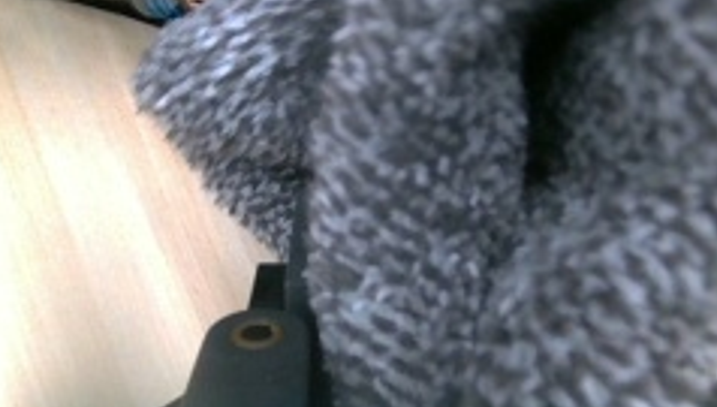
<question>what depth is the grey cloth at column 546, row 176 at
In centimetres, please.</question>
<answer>~6.8 cm</answer>
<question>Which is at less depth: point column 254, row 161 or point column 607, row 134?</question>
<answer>point column 607, row 134</answer>
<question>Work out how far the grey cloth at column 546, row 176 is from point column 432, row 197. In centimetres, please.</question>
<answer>~1.2 cm</answer>
